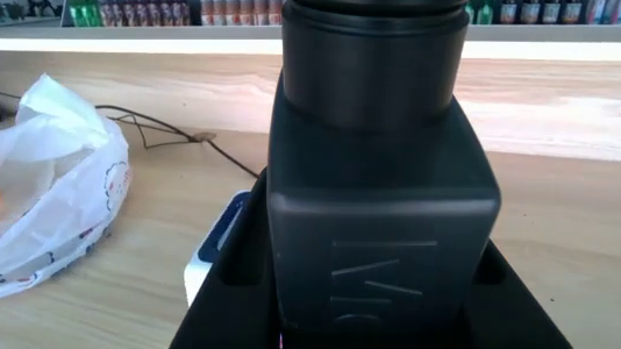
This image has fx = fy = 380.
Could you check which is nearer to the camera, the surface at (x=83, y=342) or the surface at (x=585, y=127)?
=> surface at (x=83, y=342)
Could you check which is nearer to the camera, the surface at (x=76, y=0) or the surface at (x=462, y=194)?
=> surface at (x=462, y=194)
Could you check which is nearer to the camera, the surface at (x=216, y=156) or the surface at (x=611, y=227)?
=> surface at (x=611, y=227)
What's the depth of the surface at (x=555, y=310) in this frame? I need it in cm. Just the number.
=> 27.8
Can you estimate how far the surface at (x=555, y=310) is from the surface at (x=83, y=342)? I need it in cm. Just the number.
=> 35.0
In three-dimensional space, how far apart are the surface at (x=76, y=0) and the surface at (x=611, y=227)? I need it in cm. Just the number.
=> 222.9
